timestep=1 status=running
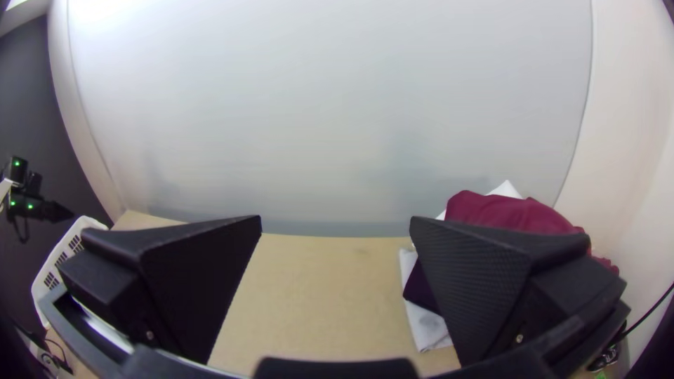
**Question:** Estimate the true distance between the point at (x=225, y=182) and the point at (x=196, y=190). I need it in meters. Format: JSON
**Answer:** {"estimate_m": 0.151}

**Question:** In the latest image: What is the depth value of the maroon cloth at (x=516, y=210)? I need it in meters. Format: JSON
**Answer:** {"estimate_m": 0.225}

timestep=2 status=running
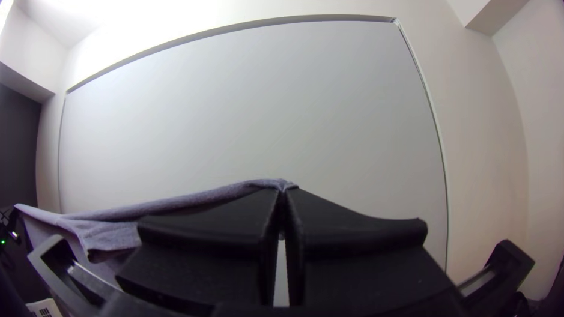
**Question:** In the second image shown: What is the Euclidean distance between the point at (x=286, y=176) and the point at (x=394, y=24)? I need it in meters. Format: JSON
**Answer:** {"estimate_m": 0.772}

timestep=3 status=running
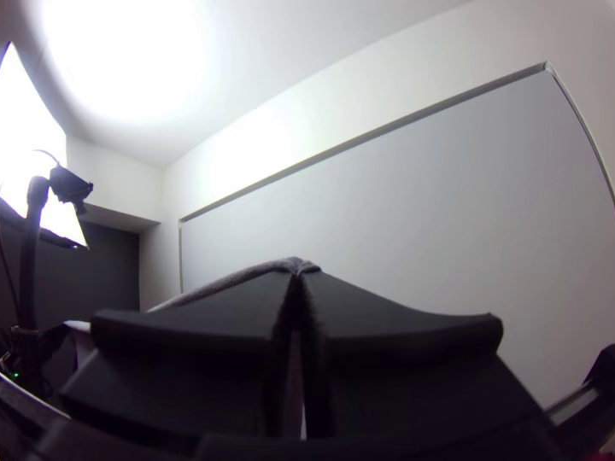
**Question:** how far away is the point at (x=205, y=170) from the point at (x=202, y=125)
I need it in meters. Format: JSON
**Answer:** {"estimate_m": 0.242}

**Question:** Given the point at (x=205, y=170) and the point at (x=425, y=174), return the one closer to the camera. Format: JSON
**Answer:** {"estimate": "point at (x=425, y=174)"}

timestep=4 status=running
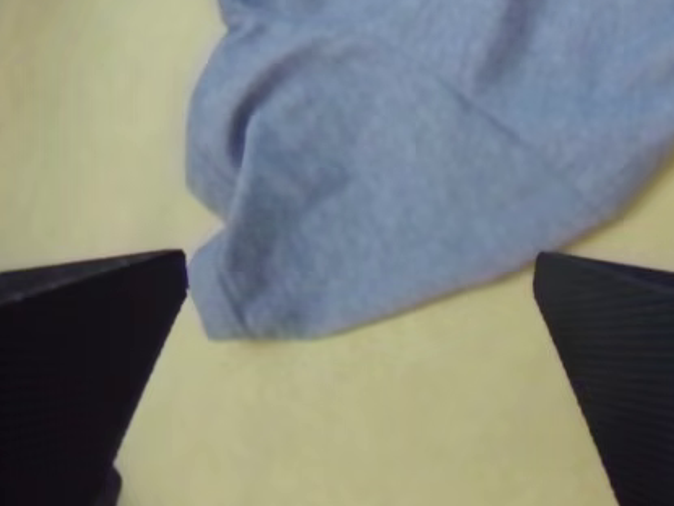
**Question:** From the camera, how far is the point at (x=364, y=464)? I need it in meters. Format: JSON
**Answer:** {"estimate_m": 0.255}

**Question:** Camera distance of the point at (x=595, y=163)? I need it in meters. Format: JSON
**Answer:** {"estimate_m": 0.200}

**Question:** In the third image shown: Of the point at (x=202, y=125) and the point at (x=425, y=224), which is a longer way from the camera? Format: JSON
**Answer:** {"estimate": "point at (x=202, y=125)"}

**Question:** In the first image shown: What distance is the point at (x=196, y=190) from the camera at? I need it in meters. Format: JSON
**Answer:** {"estimate_m": 0.696}

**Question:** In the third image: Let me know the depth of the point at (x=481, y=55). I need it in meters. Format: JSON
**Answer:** {"estimate_m": 0.735}

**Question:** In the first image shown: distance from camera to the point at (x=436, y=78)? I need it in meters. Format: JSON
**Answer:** {"estimate_m": 0.426}

